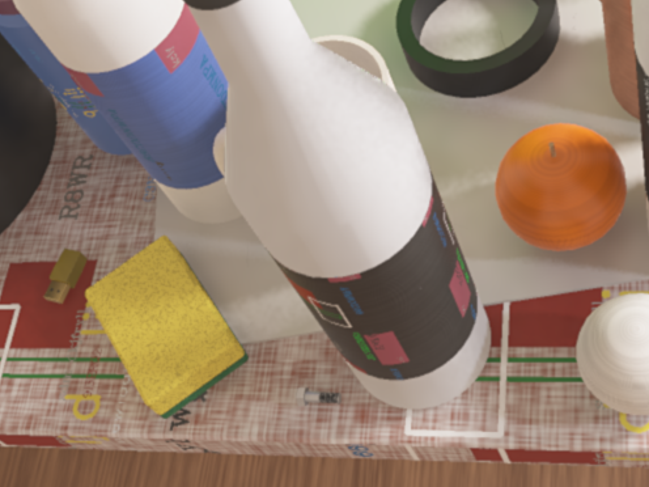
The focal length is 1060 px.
the bottle at column 334, row 183 z distance from camera: 37.8 cm
measured distance the bottle at column 334, row 183 to the bolt at column 315, row 397: 20.8 cm
the bolt at column 315, row 397 depth from viewpoint: 55.9 cm
distant one of the ball at column 640, row 354, the sponge at column 165, row 327: the sponge
camera-nearest of the spot at pixel column 533, row 34 and the spot at pixel column 610, row 157: the spot at pixel column 610, row 157
measured depth of the spot at pixel column 258, row 384: 58.1 cm
the spot at pixel column 102, row 132 distance from lens: 66.1 cm
depth to the spot at pixel column 118, row 131: 57.2 cm
